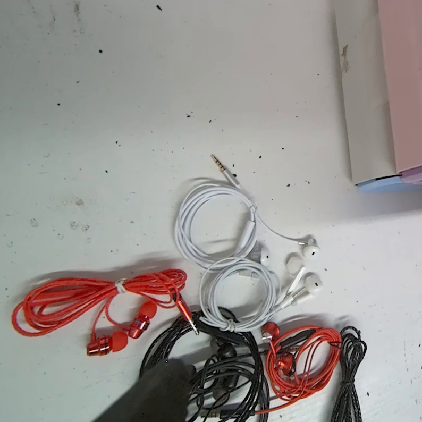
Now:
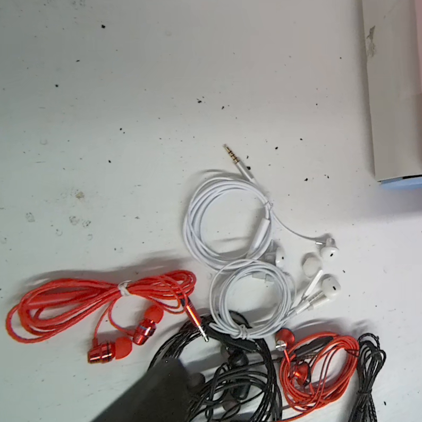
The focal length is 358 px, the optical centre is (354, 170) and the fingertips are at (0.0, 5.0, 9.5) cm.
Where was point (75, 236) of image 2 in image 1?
[75, 239]
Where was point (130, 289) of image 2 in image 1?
[126, 286]
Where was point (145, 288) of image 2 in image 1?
[140, 285]
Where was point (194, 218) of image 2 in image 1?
[184, 222]
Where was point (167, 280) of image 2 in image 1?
[160, 277]
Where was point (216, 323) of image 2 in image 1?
[206, 317]
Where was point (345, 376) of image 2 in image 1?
[328, 367]
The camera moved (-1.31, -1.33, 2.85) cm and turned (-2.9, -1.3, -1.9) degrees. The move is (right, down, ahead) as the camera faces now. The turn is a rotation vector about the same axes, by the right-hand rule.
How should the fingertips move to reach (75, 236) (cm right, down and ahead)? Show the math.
In image 1: (75, 239)
Lens distortion: small
Corrected for the turn = (75, 239) rotated by (2.9, 1.3, 1.9) degrees = (88, 210)
Shift in y = 210 - 236 = -26 px
Pixels from centre = 210 - 170 = 40 px
Depth = (focal length * move down - pixels from centre * move ahead) / shift = (358 * (-1.33) - 40 * 2.85) / (-26) = (-476.14 - 114) / (-26) = -590.14 / (-26) = 22.7 cm
Right of the camera ~ -17.7 cm
Down from the camera ~ 3.9 cm
Offset = (right, down, depth) - fingertips = (-17.7, 3.9, 22.7) - (0.0, 5.0, 9.5) = (-17.7, -1.1, 13.2) cm
Between the fingers? no
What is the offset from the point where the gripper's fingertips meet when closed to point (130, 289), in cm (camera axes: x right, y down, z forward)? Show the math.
In image 1: (126, 286)
Lens distortion: small
Corrected for the turn = (126, 286) rotated by (2.9, 1.3, 1.9) degrees = (137, 258)
Shift in y = 258 - 289 = -31 px
Pixels from centre = 258 - 170 = 88 px
Depth = (focal length * move down - pixels from centre * move ahead) / shift = (358 * (-1.33) - 88 * 2.85) / (-31) = (-476.14 - 250.8) / (-31) = -726.94 / (-31) = 23.4 cm
Right of the camera ~ -14.6 cm
Down from the camera ~ 7.3 cm
Offset = (right, down, depth) - fingertips = (-14.6, 7.3, 23.4) - (0.0, 5.0, 9.5) = (-14.6, 2.3, 13.9) cm
Between the fingers? no
